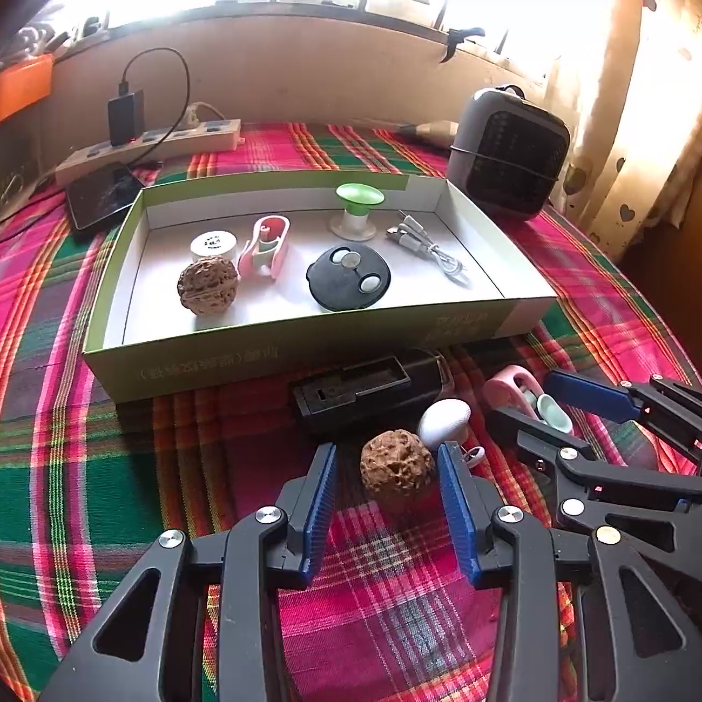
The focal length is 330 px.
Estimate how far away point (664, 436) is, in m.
0.120
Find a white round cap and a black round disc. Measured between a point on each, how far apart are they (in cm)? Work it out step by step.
White round cap: at (214, 246), depth ≈ 15.6 cm
Black round disc: at (349, 278), depth ≈ 16.7 cm
Gap across the image ≈ 7.8 cm
Depth gap = 16.7 − 15.6 = 1.1 cm
Distance = √(gap across the image² + depth gap²) = √(7.8² + 1.1²) = 7.9 cm
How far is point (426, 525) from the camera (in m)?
0.120
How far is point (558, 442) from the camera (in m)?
0.118
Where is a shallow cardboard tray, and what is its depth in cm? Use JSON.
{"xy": [280, 357], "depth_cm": 13.1}
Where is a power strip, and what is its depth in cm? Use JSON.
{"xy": [172, 143], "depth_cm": 25.4}
